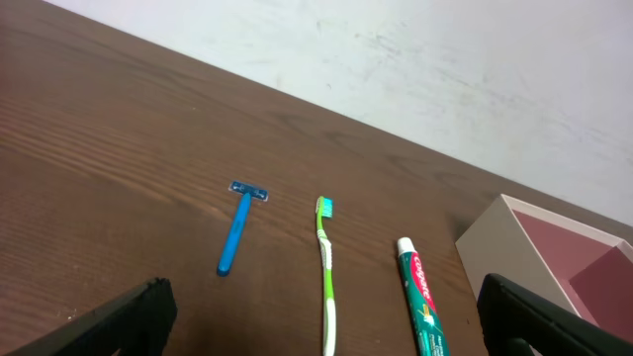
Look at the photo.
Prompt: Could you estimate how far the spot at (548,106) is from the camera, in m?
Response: 0.583 m

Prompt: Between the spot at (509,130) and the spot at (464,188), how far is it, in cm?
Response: 16.3 cm

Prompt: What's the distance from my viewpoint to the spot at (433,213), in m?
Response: 0.467 m

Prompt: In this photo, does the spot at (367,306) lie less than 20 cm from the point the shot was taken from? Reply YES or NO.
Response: NO

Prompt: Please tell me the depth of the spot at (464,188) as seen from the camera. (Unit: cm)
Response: 56.9 cm

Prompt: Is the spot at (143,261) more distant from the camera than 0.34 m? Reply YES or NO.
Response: NO

